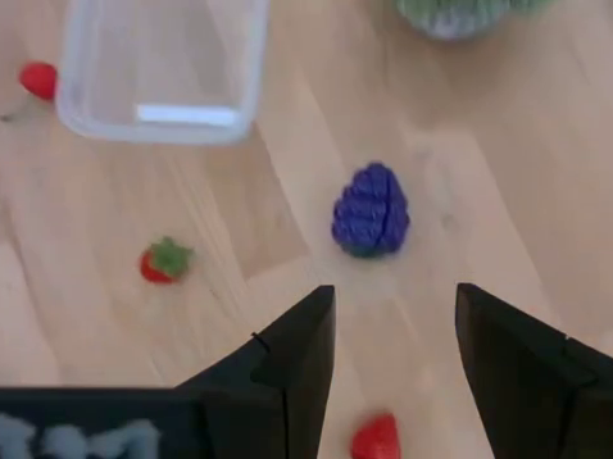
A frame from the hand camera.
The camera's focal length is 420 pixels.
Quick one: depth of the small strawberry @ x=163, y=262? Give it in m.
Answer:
Its depth is about 0.274 metres.
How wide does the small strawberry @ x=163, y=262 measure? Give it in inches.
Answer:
Something like 1.1 inches.
